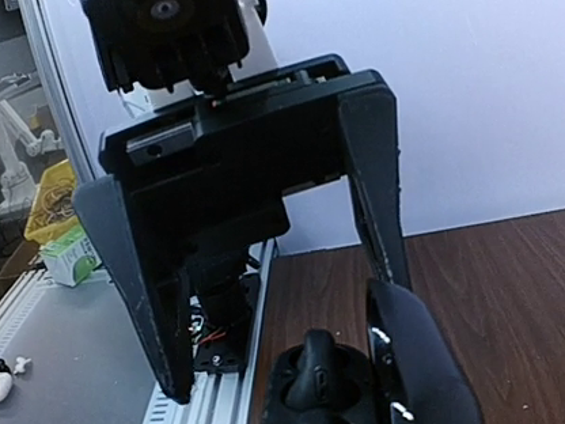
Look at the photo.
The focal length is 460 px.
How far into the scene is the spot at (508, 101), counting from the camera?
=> 0.662 m
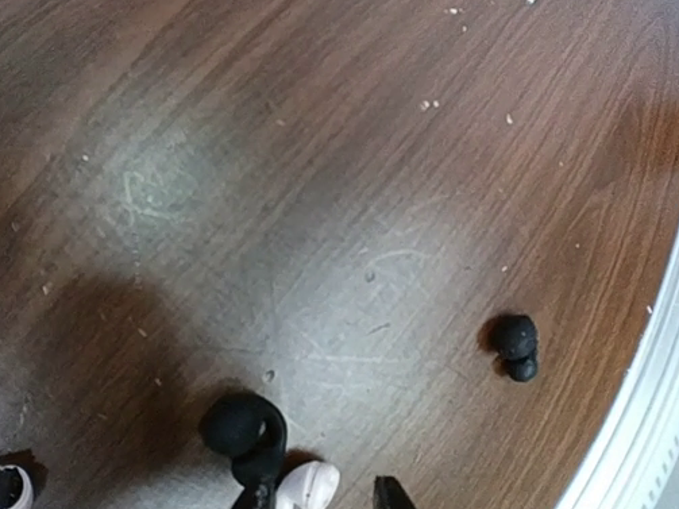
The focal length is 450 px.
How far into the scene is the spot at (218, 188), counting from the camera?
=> 0.121 m
